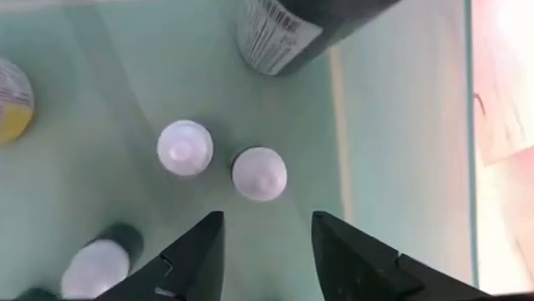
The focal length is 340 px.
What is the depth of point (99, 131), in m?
0.14
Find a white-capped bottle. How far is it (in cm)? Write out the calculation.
Location: (258, 173)
Edges: (231, 174), (286, 174)
Size in the image = 286 - 231 = 55 px
Real size ≈ 1.8 cm
Depth = focal length · real size / size in the image = 340 · 1.8 / 55 = 11.1 cm
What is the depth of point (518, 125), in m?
0.15
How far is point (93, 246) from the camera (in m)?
0.11
